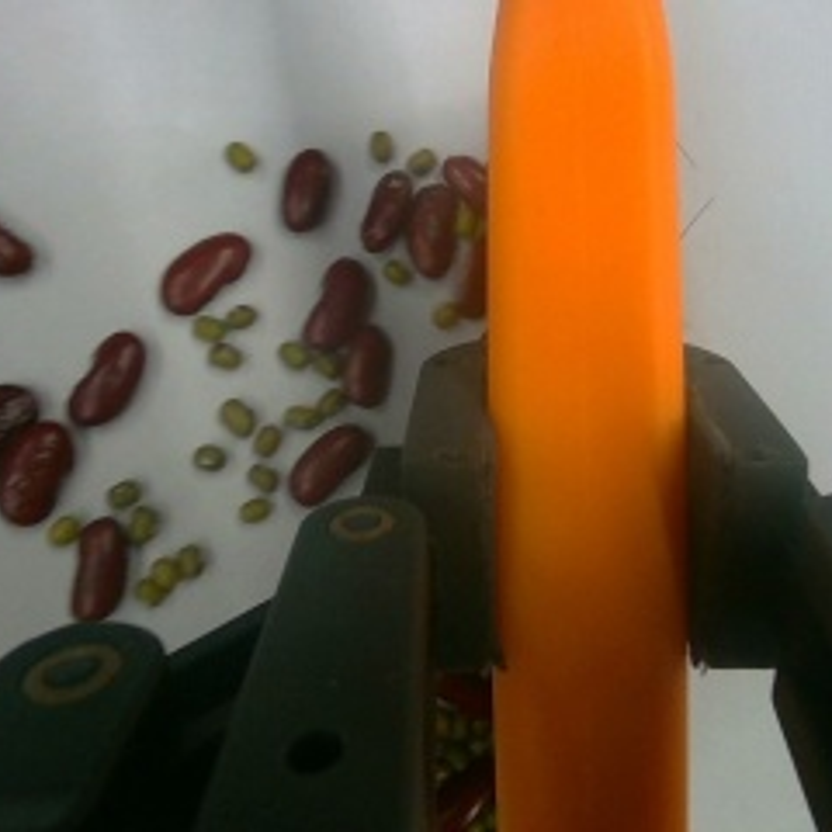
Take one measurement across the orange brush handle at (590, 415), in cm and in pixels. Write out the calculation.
Real size: about 1.8 cm
Endpoints: (494, 417), (681, 414)
Size in the image = sqrt((681 - 494)^2 + (417 - 414)^2) = 187 px
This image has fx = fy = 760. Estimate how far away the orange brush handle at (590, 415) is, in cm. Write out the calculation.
Depth = focal length * real size / size in the image = 760 * 1.8 / 187 = 7.3 cm
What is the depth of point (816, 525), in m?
0.068
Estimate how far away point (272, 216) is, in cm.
13.3
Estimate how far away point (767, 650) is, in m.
0.077
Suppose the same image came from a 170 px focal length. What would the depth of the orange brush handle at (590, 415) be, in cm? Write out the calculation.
Depth = focal length * real size / size in the image = 170 * 1.8 / 187 = 1.6 cm
